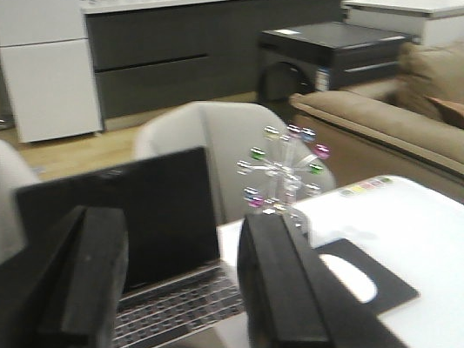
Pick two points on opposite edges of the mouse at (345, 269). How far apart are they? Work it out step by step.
True span ≈ 9.1 cm
Opposite edges: (331, 254), (372, 297)
Span in the image = sqrt((372 - 331)^2 + (297 - 254)^2) = 59 px
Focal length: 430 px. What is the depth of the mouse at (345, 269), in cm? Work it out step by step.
Distance from the camera = focal length * true span / span in the image = 430 * 9.1 / 59 = 66.3 cm
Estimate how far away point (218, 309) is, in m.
0.64
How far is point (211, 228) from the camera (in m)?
0.72
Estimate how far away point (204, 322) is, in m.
0.61
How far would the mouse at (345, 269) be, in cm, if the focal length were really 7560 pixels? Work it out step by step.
Distance from the camera = focal length * true span / span in the image = 7560 * 9.1 / 59 = 1166.0 cm
